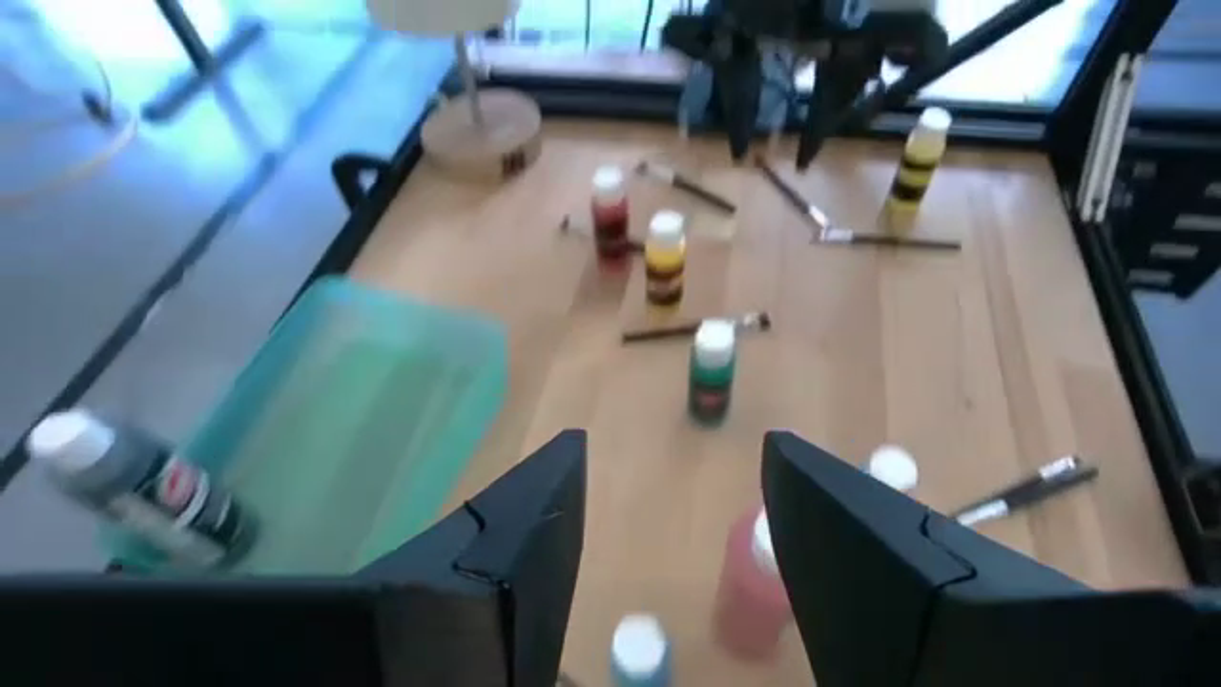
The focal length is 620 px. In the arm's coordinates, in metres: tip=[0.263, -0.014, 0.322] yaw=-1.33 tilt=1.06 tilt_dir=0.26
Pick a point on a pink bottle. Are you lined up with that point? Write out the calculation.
Pink bottle: pixel (752, 619)
Spot straight below the gripper: below the picture
Gap right in the picture ≈ 0.054 m
Gap up in the picture ≈ 0.045 m
Picture right, in the arm's axes = (cos(yaw), sin(yaw)) = (cos(-1.33), sin(-1.33)) = (0.238, -0.971)
Picture up, in the arm's axes = (-sin(yaw), cos(yaw)) = (0.971, 0.238)
Move = gap right × picture right + gap up × picture up = 0.054 × (0.238, -0.971) + 0.045 × (0.971, 0.238) = (0.057, -0.042) m
New position = tip + move = (0.263, -0.014) + (0.057, -0.042) = (0.320, -0.056) m
Distance to move = √(0.057² + (-0.042)²) = 0.071 m
Lined up (within 0.02 m)? 0.071 ≥ 0.02, so no
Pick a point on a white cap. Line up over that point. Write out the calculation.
White cap: pixel (69, 439)
Spot straight below the gripper: below the picture
Gap right in the picture ≈ -0.315 m
Gap up in the picture ≈ 0.123 m
Picture right, in the arm's axes = (cos(yaw), sin(yaw)) = (cos(-1.33), sin(-1.33)) = (0.238, -0.971)
Picture up, in the arm's axes = (-sin(yaw), cos(yaw)) = (0.971, 0.238)
Move = gap right × picture right + gap up × picture up = -0.315 × (0.238, -0.971) + 0.123 × (0.971, 0.238) = (0.044, 0.335) m
New position = tip + move = (0.263, -0.014) + (0.044, 0.335) = (0.307, 0.321) m
Distance to move = √(0.044² + 0.335²) = 0.338 m
Lined up already (within 0.02 m)? 0.338 ≥ 0.02, so no
